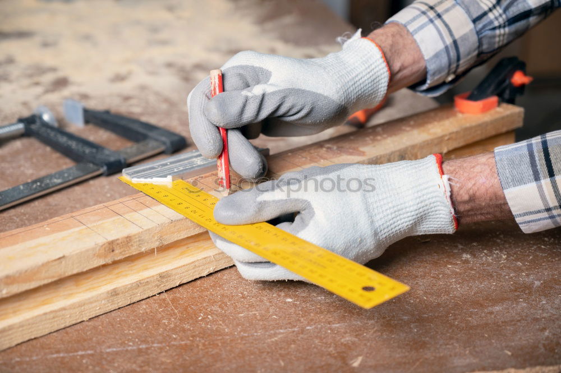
(1) i need the depth for the yellow carpenter square @ (281,247)
(in cm) Leave out the unit.
Solution: 60.7
(2) Does the white work glove @ (342,210) sit beyond the 100 cm mark from the camera? (Y/N)
Solution: N
(3) does the camera sit more than 150 cm from the spot at pixel (148,242)
(Y/N)
Solution: N
(4) Guess how far the spot at pixel (89,272) is from the lens. (in cm) Leave out the unit.
Solution: 65.2
(5) Compute the depth of the red pencil @ (222,133) in camera coordinates. (in cm) Leave out the unit.
Solution: 68.4
(6) I want to know how far the red pencil @ (222,133) is from the white work glove @ (342,210). (in cm) Leave out the unit.
Solution: 12.7
(7) Can you estimate how far the yellow carpenter square @ (281,247) is from the spot at pixel (114,310), in cm? Leave out the unit.
Solution: 15.9
(8) quick q: the spot at pixel (415,13) under 200 cm from the cam? (Y/N)
Solution: Y
